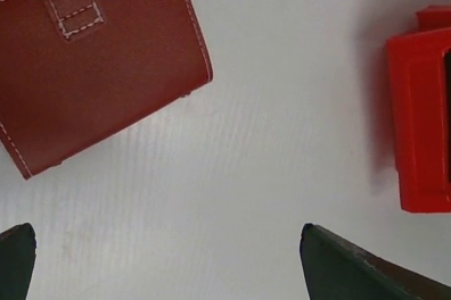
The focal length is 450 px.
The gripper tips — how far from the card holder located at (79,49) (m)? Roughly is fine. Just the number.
0.09
